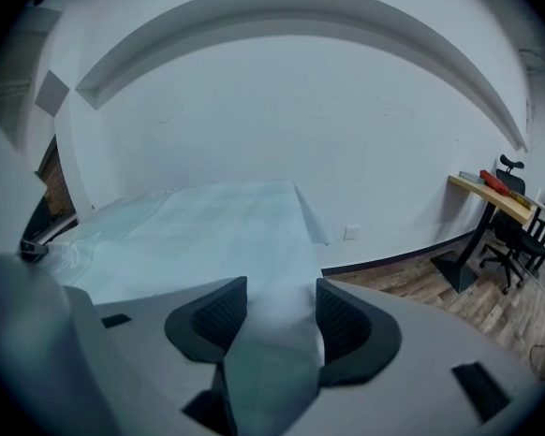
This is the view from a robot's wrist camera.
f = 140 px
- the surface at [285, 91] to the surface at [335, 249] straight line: 89 centimetres.
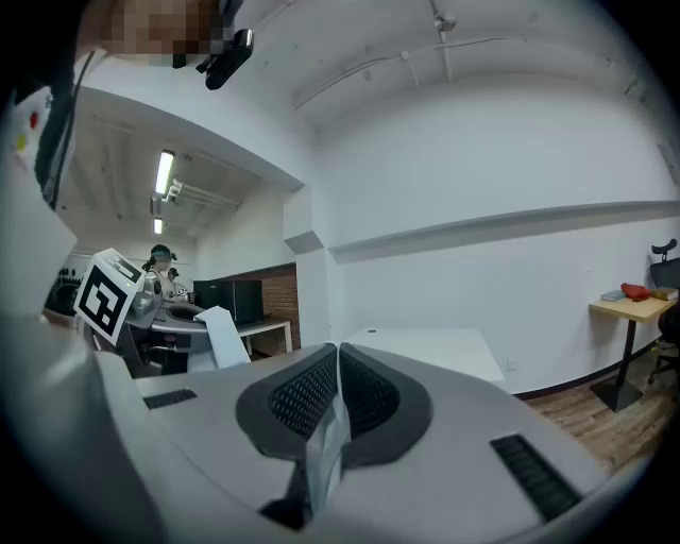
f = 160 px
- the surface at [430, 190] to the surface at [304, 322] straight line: 163 centimetres.
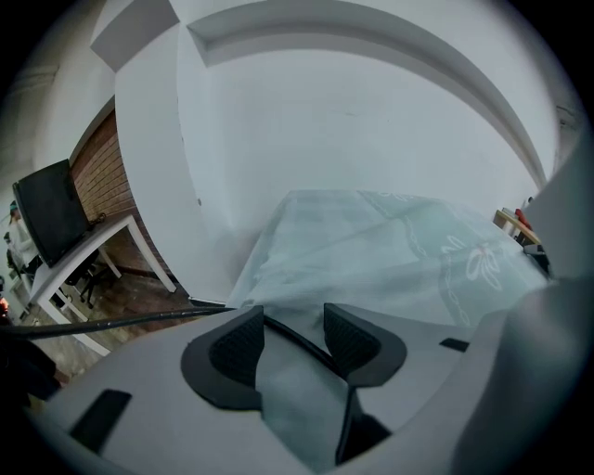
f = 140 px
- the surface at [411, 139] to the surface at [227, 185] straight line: 92 centimetres.
